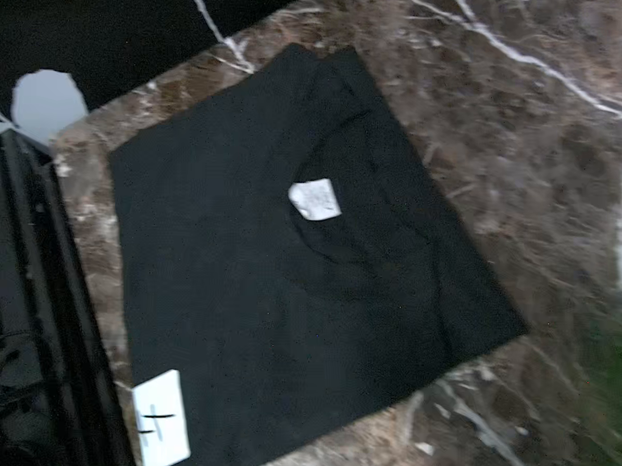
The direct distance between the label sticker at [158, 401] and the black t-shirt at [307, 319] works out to 11.0 cm.
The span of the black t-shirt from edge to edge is 23.7 cm.
